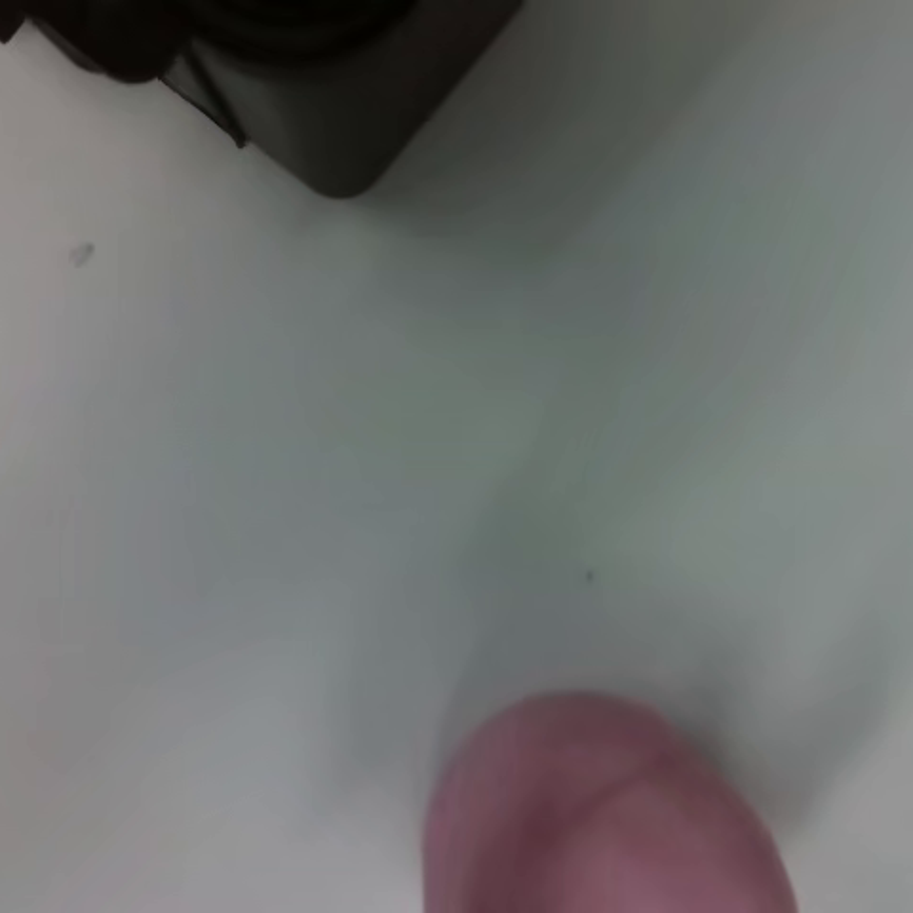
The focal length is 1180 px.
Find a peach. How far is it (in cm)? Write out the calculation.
Location: (611, 809)
Edges: (430, 802), (746, 802)
Apparent size = 746 - 430 = 316 px
Real size ≈ 6.4 cm
Depth = focal length × real size / apparent size = 1180 × 6.4 / 316 = 23.9 cm
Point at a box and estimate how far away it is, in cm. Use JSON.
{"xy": [309, 78], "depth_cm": 14.7}
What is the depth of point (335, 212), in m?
0.240
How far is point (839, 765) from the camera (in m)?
0.250
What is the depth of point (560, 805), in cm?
22.8
